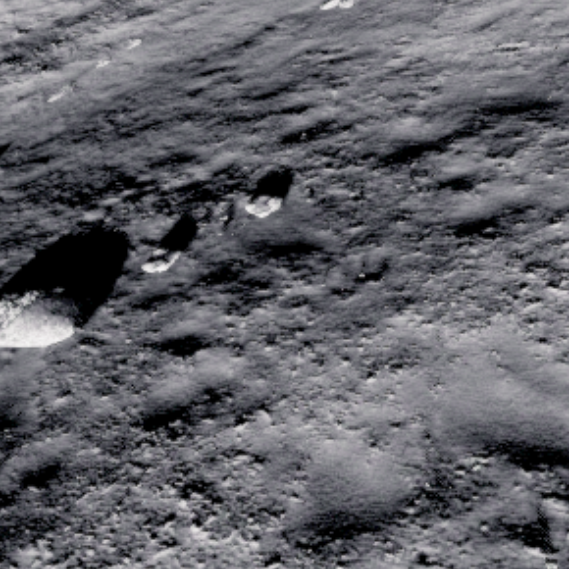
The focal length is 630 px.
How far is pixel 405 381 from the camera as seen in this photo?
237 inches

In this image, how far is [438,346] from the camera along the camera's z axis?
20.2 feet

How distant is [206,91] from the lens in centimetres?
1362

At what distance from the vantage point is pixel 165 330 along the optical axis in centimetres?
763

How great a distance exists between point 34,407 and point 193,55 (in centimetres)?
1138

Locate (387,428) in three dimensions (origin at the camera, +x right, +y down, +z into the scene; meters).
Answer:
(0.92, 1.29, 5.68)

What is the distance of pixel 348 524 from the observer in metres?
5.09

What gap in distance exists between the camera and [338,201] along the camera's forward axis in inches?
347

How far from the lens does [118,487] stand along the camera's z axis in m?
5.93

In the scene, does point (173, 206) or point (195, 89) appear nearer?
point (173, 206)

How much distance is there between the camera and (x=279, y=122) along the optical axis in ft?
36.7

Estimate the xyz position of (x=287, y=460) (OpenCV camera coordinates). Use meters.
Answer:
(0.02, 1.58, 5.69)

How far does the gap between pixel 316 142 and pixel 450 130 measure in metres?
2.15

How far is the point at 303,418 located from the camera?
598 centimetres

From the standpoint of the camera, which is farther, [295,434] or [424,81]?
[424,81]

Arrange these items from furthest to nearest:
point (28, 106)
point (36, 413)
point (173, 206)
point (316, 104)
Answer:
point (28, 106) → point (316, 104) → point (173, 206) → point (36, 413)

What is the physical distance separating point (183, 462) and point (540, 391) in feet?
10.9

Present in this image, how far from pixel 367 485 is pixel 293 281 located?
298cm

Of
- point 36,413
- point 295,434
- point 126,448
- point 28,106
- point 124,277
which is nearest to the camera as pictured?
point 295,434

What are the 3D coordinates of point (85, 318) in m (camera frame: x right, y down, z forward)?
(-2.57, 0.44, 8.08)

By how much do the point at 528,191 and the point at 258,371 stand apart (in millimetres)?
4034

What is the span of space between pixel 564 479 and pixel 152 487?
353 cm

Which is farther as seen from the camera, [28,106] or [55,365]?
[28,106]
